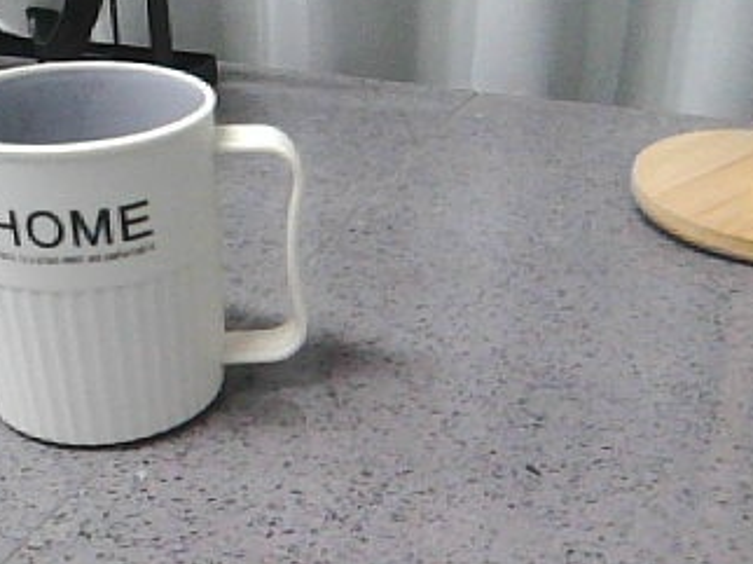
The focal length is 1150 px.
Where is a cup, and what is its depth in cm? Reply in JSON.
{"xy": [68, 167], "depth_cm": 29.9}
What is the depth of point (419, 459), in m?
0.353
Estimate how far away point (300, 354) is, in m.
0.407
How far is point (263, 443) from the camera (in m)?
0.359
